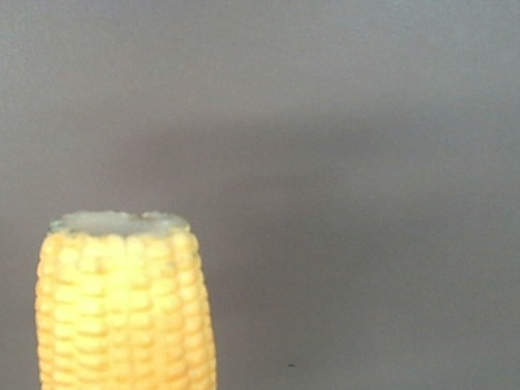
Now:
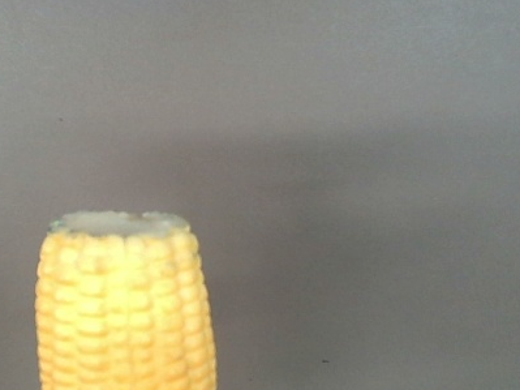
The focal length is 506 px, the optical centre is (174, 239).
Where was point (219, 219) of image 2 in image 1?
hidden
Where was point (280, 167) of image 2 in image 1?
[228, 163]
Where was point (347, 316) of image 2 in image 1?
[312, 319]
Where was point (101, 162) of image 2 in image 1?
[30, 167]
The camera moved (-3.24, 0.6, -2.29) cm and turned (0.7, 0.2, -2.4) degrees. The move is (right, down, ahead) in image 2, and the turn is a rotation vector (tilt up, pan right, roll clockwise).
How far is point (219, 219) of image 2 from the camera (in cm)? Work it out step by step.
Same point in image 1: hidden, so can't triangulate
Depth ≈ 29.9 cm
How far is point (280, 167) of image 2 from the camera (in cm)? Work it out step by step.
Same point in image 1: (228, 163)
Lens distortion: small
Corrected for the turn = (228, 163) rotated by (-0.7, -0.2, 2.4) degrees = (229, 172)
Shift in x = 229 − 280 = -51 px
Pixels from centre = 229 − 174 = 55 px
Depth = (focal length × move right − pixels from centre × move ahead) / shift = (506 × (-3.24) − 55 × (-2.29)) / (-51) = (-1639.44 − (-125.95)) / (-51) = -1513.49 / (-51) = 29.7 cm
